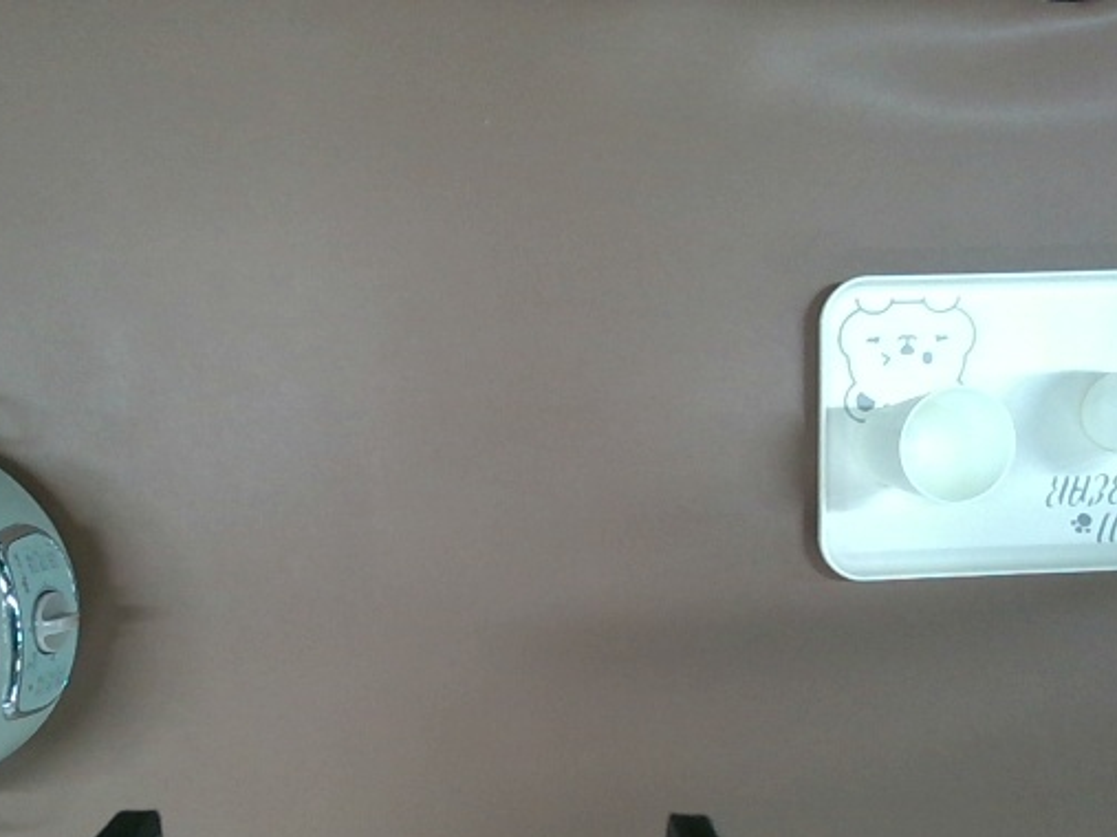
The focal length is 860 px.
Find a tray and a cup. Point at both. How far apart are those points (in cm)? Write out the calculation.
Tray: at (880, 529), depth ≈ 63.6 cm
Cup: at (957, 441), depth ≈ 56.8 cm
Gap in the image plane ≈ 6.1 cm
Depth gap = 63.6 - 56.8 = 6.8 cm
Straight-line distance = √(gap in the image plane² + depth gap²) = √(6.1² + 6.8²) = 9.1 cm
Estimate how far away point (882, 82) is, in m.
0.611
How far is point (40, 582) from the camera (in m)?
0.541
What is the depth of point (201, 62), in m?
0.595
